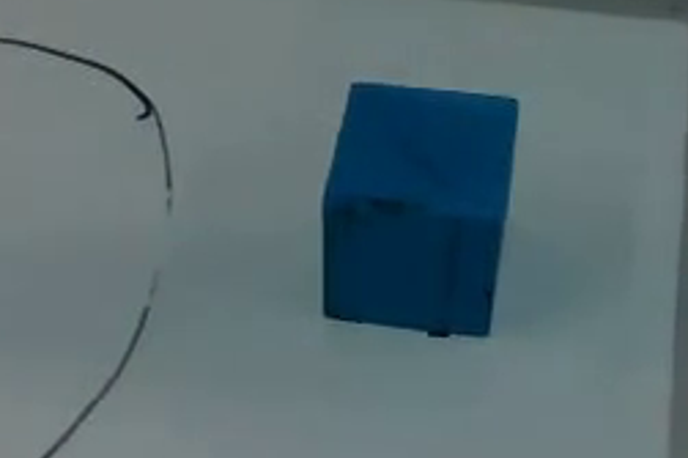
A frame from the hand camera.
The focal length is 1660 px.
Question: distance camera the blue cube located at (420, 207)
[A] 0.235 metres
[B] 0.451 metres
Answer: B

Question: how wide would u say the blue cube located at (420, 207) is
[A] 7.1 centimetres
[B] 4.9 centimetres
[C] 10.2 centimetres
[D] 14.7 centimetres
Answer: B

